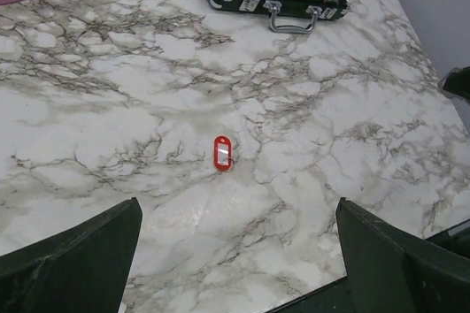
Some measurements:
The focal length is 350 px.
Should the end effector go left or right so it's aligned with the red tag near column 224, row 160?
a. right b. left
b. left
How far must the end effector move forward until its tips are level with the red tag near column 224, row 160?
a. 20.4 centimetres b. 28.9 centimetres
a. 20.4 centimetres
